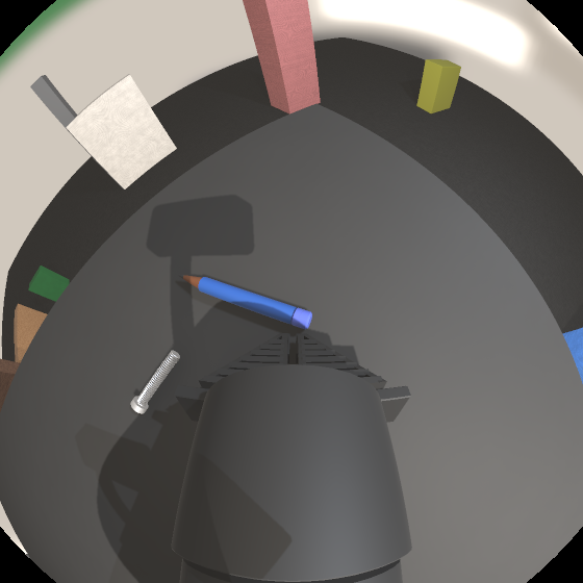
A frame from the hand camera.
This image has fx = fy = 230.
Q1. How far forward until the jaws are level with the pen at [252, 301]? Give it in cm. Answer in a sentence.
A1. Projected onto the approach axis, the distance from the fingertips to the pen at [252, 301] comes to 1.6 cm.

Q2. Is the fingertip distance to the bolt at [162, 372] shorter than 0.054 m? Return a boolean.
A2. false

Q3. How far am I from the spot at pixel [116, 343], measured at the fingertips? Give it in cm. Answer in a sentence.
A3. From the end effector fingertips to the spot at pixel [116, 343] it is 15.0 cm.

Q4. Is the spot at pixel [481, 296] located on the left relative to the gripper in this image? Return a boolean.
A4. false

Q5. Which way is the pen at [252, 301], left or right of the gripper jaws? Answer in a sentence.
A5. In this image, the pen at [252, 301] sits on the gripper's left.

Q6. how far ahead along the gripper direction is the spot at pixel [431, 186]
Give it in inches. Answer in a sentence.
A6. To be level with the spot at pixel [431, 186], the gripper must still advance 3.2 in.

